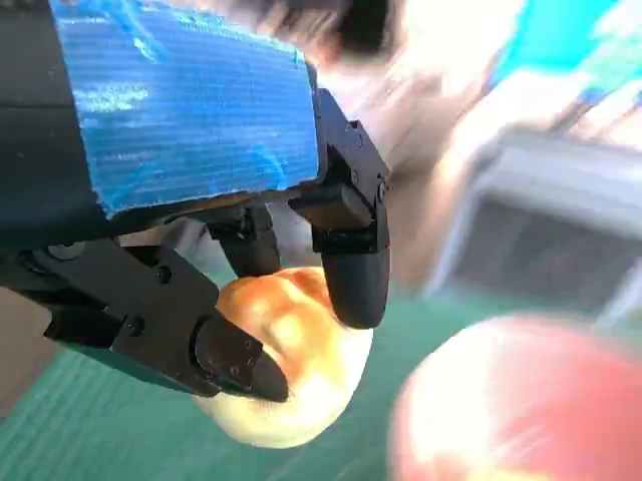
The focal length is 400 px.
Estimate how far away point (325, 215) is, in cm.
11.5
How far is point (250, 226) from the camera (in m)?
0.152
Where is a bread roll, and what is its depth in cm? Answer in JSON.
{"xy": [290, 370], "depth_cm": 12.7}
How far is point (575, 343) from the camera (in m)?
0.244
